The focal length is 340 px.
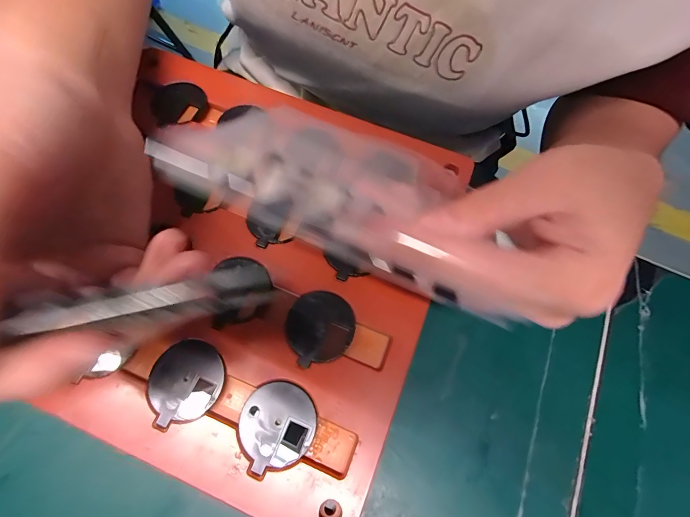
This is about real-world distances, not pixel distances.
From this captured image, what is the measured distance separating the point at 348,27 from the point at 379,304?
144 mm

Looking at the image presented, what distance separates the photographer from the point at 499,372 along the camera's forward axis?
0.150 m

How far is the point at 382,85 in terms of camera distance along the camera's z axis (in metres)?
0.207

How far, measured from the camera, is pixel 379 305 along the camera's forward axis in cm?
14.8

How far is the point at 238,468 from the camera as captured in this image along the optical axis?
0.124m

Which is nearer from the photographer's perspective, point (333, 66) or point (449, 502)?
point (449, 502)

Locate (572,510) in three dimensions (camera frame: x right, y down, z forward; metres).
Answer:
(0.087, 0.097, 0.132)

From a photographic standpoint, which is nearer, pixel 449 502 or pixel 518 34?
pixel 449 502

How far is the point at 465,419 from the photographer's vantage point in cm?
14.2

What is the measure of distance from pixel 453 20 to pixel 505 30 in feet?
0.080

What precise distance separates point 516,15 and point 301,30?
4.23 inches

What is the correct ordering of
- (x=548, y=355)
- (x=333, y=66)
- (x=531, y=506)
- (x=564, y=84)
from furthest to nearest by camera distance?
1. (x=333, y=66)
2. (x=564, y=84)
3. (x=548, y=355)
4. (x=531, y=506)

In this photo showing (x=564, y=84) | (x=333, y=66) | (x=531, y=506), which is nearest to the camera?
(x=531, y=506)

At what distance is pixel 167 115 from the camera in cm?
18.1

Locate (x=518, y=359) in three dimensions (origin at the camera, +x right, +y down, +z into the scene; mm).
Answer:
(77, 45, 151)

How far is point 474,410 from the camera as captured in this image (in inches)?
5.66

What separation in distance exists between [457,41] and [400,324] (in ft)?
0.462

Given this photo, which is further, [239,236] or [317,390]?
[239,236]

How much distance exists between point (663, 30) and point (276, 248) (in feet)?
0.638

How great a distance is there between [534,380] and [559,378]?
0.012 meters

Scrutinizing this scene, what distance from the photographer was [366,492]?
123 mm

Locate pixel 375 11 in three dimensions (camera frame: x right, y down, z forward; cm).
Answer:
(1.5, -12.2, 16.5)

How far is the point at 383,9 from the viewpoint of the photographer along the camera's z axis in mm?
164
